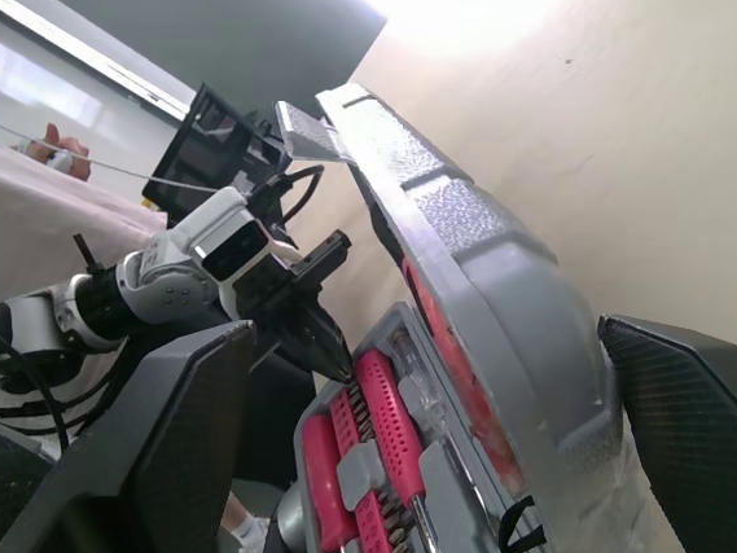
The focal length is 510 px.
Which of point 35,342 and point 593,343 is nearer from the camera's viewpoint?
point 593,343

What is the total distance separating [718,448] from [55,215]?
0.913 metres

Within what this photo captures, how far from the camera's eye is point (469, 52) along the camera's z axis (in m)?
0.410

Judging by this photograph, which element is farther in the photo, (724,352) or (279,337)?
(279,337)

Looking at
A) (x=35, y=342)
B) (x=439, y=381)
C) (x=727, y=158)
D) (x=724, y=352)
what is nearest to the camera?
(x=724, y=352)

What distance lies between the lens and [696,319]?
156 millimetres

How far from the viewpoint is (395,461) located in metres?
0.238

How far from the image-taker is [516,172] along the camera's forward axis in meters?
0.280

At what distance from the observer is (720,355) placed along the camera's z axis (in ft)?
0.223

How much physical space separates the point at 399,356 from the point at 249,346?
194 mm

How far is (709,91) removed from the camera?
19.9 cm

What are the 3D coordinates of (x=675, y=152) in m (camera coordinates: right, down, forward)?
(0.121, -0.049, 0.196)

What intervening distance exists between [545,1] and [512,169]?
147 millimetres

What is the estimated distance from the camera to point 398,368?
28.5 centimetres

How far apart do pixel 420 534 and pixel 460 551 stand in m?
0.026

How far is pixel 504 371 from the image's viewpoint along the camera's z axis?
0.239 ft

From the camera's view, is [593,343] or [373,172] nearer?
[593,343]

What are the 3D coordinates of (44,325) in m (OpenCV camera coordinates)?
(-0.245, 0.037, 0.385)

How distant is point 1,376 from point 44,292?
0.230 ft

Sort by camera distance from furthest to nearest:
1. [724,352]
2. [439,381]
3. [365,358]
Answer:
[365,358] → [439,381] → [724,352]

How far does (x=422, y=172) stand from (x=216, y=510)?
0.268 ft

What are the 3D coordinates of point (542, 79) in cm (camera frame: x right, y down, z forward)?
(10.6, -11.9, 30.6)

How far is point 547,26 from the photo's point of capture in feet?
1.081
